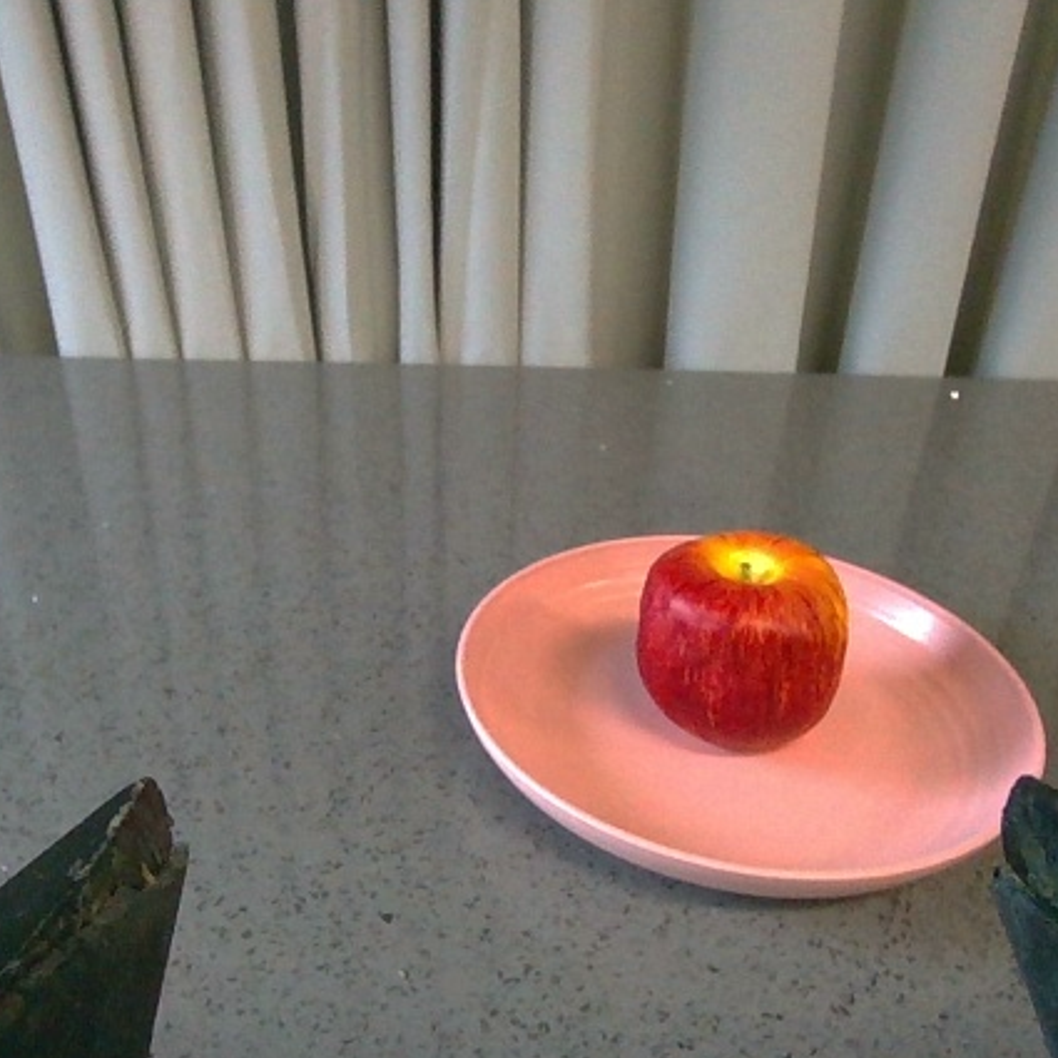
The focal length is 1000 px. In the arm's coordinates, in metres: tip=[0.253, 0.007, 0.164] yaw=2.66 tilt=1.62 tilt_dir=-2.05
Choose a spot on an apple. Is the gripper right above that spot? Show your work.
Apple: pixel (743, 638)
Going straight down, the gripper lands: below the image
Error right in the image ≈ 0.074 m
Error up in the image ≈ 0.180 m
Image right, in the arm's axes = (cos(yaw), sin(yaw)) = (cos(2.66), sin(2.66)) = (-0.886, 0.463)
Image up, in the arm's axes = (-sin(yaw), cos(yaw)) = (-0.463, -0.886)
Move = error right × image right + error up × image up = 0.074 × (-0.886, 0.463) + 0.180 × (-0.463, -0.886) = (-0.149, -0.125) m
Goal = tip + move = (0.253, 0.007) + (-0.149, -0.125) = (0.104, -0.118) m
Distance to move = √((-0.149)² + (-0.125)²) = 0.194 m
Lined up (within 0.02 m)? 0.194 ≥ 0.02, so no
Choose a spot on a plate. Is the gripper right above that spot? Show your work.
Plate: pixel (556, 720)
Going straight down, the gripper lands: below the image
Error right in the image ≈ 0.023 m
Error up in the image ≈ 0.209 m
Image right, in the arm's axes = (cos(yaw), sin(yaw)) = (cos(2.66), sin(2.66)) = (-0.886, 0.463)
Image up, in the arm's axes = (-sin(yaw), cos(yaw)) = (-0.463, -0.886)
Move = error right × image right + error up × image up = 0.023 × (-0.886, 0.463) + 0.209 × (-0.463, -0.886) = (-0.117, -0.175) m
Goal = tip + move = (0.253, 0.007) + (-0.117, -0.175) = (0.136, -0.168) m
Distance to move = √((-0.117)² + (-0.175)²) = 0.211 m
Lined up (within 0.02 m)? 0.211 ≥ 0.02, so no
